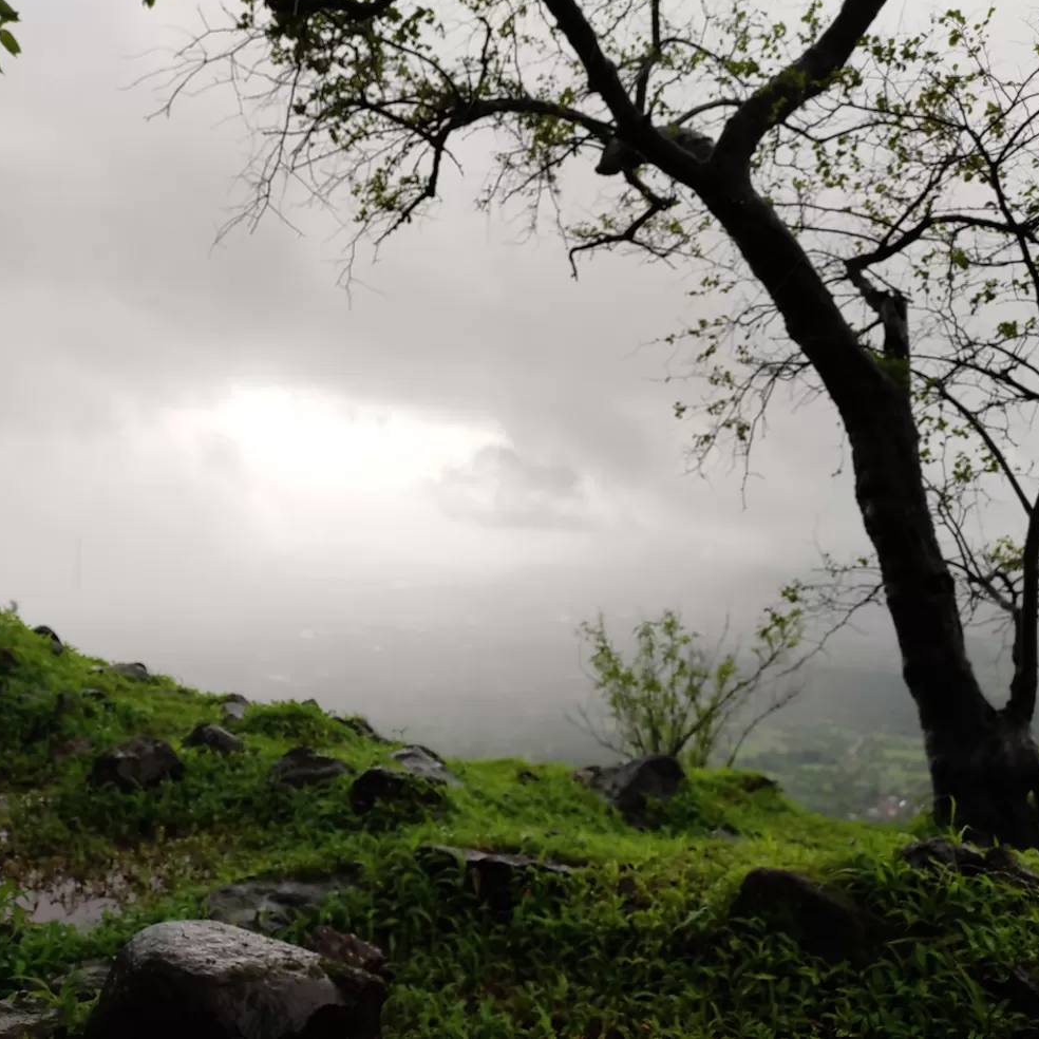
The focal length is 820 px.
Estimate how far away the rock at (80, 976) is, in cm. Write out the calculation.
Edge pixels: (55, 993), (111, 960)
Physical span ~ 32.9 cm
Span in the image = sqrt((111 - 55)**2 + (993 - 960)**2) = 65 px
Distance from the camera = focal length * physical span / span in the image = 820 * 32.9 / 65 = 415.0 cm
